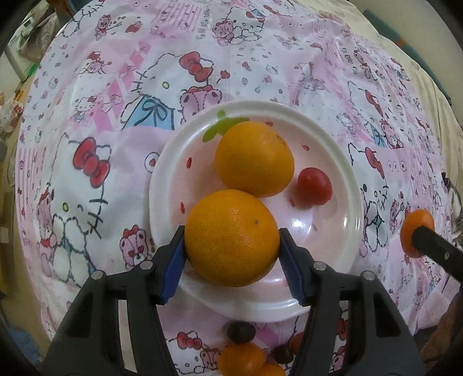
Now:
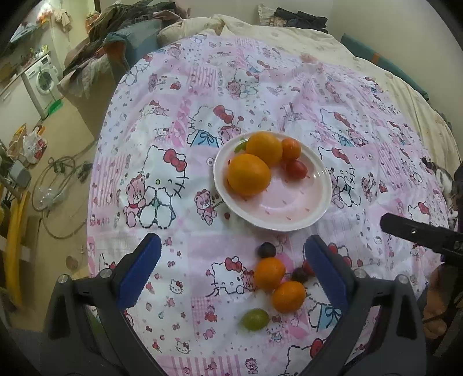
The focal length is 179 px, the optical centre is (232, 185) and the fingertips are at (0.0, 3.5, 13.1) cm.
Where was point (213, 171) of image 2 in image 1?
[150, 189]
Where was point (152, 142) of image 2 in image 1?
[65, 127]
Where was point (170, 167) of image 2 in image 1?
[81, 178]
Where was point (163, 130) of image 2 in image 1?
[88, 101]
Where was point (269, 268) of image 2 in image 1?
[242, 364]
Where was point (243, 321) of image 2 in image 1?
out of view
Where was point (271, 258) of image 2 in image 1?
[246, 346]
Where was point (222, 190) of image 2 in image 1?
[165, 237]
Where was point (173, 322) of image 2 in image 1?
out of view
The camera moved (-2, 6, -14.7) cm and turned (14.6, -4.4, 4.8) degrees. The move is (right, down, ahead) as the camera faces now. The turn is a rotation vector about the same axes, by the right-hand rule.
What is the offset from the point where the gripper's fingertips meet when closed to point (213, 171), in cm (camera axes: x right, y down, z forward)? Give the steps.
Match in image 1: (150, 189)
Lens distortion: small
With the camera's turn undone = (150, 189) rotated by (-14.6, 4.4, -4.8) degrees = (166, 242)
Parallax in y = 242 - 171 = 71 px
Pixels from centre = 242 - 185 = 57 px
Depth = (focal length * move down - pixels from centre * move ahead) / parallax = (179 * 6 - 57 * (-14.7)) / 71 = (1074 - (-837.9)) / 71 = 1911.9 / 71 = 26.9 cm
Right of the camera = (x - centre x) * depth / focal length = (213 - 232) * 26.9 / 179 = -2.9 cm
Down from the camera = (y - centre y) * depth / focal length = (171 - 185) * 26.9 / 179 = -2.1 cm
From the fingertips = (right, down, depth) - fingertips = (-2.9, -2.1, 26.9) - (0.0, 3.5, 13.1) = (-2.9, -5.6, 13.8) cm
Would closing now pinch that exact spot? no
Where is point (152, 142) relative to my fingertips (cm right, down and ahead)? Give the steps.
Match in image 1: (65, 127)
Lens distortion: too large to triangulate
Depth ~ 27.7 cm
Right of the camera ~ -13.7 cm
Down from the camera ~ -7.3 cm
From the fingertips = (right, down, depth) - fingertips = (-13.7, -7.3, 27.7) - (0.0, 3.5, 13.1) = (-13.7, -10.8, 14.6) cm
Would closing now pinch that exact spot? no
